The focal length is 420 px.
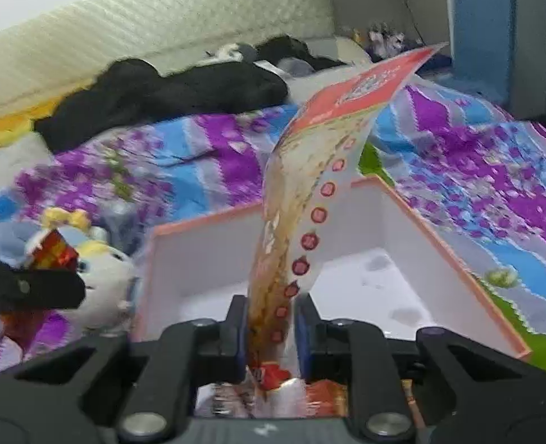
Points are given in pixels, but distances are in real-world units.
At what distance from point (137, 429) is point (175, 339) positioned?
3.5 centimetres

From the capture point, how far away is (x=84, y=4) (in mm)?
1645

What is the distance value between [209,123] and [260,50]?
95.3 centimetres

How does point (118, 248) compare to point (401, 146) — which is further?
point (401, 146)

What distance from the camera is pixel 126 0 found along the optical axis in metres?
1.687

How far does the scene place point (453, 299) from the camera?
38.4 cm

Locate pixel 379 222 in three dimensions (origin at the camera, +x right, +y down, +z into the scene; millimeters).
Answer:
(149, 2, 574)

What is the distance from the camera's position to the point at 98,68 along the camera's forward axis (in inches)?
70.51

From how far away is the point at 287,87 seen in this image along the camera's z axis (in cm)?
104.6

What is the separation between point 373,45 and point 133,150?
1.607 metres

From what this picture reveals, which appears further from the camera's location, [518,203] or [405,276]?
[518,203]

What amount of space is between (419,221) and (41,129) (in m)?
1.070

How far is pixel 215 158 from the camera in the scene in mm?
788

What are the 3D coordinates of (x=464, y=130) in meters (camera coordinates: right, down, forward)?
(0.374, -0.176, 0.742)

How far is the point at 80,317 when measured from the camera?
49.0cm

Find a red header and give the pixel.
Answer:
(371, 86)

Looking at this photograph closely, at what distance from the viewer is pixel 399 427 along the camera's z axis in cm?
5.7

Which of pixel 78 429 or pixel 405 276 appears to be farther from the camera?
pixel 405 276
